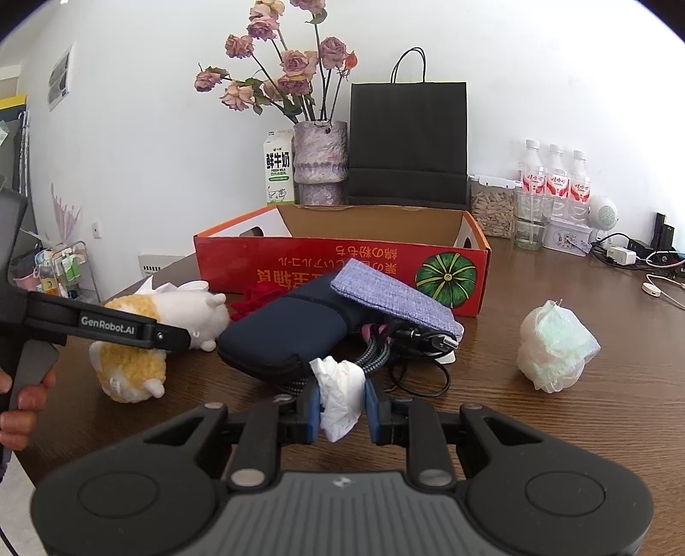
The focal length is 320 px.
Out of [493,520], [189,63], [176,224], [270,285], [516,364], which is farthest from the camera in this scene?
[176,224]

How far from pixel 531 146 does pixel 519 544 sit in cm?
76.9

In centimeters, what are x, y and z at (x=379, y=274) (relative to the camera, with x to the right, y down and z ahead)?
(3.1, -3.0, 27.6)

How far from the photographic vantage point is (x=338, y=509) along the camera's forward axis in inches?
1.86

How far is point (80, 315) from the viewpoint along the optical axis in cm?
13.1

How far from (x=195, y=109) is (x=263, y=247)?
86.0cm

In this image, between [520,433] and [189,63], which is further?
[189,63]

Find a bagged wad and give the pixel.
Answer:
(557, 347)

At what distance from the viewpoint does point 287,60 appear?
0.488 metres

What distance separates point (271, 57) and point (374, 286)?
2.764ft

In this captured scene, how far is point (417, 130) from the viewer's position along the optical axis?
0.578 m

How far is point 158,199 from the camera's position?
1.022m

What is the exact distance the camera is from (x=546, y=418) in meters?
0.179

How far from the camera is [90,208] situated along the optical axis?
1201 millimetres

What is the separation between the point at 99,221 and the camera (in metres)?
1.210

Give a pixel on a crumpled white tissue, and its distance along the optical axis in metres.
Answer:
(341,385), 0.133 metres

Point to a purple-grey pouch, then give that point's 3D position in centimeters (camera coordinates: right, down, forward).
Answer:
(394, 295), at (3.9, -1.0, 24.4)

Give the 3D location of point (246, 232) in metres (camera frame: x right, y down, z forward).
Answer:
(-0.145, -0.115, 0.454)

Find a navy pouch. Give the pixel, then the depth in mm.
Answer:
(291,325), 210 mm

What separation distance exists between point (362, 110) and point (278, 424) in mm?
699

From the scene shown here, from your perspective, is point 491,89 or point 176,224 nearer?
point 491,89
